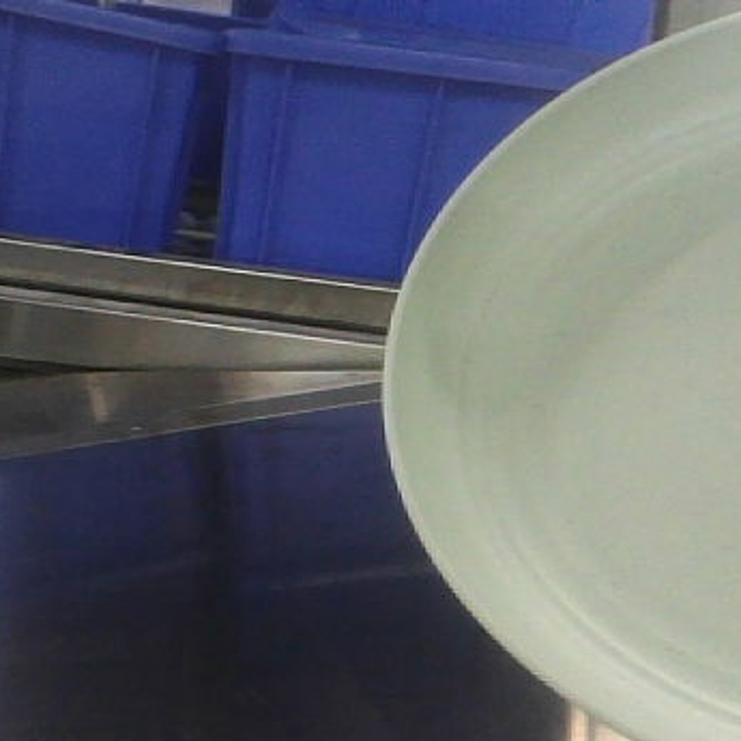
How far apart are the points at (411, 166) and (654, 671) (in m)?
0.55
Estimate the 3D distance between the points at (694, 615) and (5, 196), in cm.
64.8
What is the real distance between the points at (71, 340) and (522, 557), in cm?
46.8
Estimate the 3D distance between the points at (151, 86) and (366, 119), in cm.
15.7
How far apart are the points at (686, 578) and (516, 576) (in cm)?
3.9
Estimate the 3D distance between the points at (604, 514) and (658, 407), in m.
0.03
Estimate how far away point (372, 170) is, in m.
0.72
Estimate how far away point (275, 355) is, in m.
0.69
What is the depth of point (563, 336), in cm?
29.8
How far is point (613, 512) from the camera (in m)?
0.27
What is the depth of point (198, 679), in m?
0.36
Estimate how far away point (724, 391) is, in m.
0.27
